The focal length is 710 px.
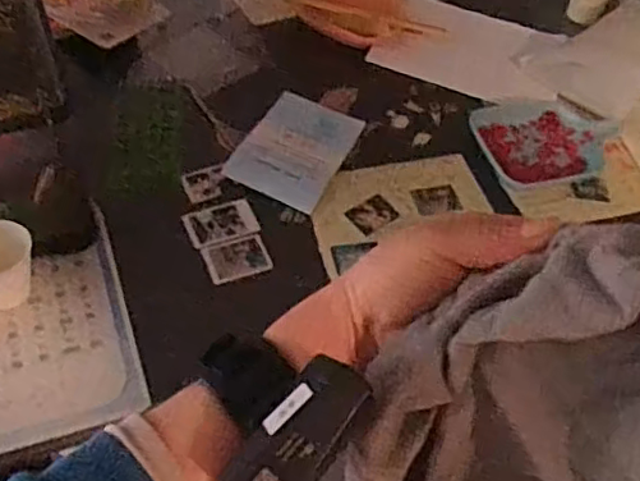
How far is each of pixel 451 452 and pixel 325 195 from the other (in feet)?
2.110

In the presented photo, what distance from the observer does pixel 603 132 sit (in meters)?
1.072

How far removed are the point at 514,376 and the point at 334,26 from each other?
96.6cm

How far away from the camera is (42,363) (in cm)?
77.4

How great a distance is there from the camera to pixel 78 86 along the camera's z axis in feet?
3.607

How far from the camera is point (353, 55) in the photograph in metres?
1.152

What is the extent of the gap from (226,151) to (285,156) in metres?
0.085

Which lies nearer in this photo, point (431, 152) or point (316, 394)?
point (316, 394)

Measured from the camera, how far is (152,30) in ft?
3.842

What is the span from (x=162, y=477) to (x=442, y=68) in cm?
96.5

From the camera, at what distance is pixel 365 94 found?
1.107 meters

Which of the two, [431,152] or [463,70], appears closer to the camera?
[431,152]

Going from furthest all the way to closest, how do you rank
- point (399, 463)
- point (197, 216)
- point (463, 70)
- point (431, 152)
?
point (463, 70) → point (431, 152) → point (197, 216) → point (399, 463)

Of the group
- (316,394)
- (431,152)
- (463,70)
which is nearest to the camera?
(316,394)

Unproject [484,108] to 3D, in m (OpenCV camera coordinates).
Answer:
(0.255, -0.205, 1.104)

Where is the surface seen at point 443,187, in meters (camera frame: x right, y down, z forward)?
(0.174, -0.075, 1.001)

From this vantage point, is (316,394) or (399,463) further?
(399,463)

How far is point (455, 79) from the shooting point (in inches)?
44.78

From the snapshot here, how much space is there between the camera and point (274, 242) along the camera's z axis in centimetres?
92.8

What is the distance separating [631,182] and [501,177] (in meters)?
0.191

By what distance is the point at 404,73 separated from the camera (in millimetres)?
1142

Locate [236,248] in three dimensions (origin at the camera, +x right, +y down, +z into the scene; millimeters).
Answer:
(-104, 10, 895)

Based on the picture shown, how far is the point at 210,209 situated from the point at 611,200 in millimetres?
564
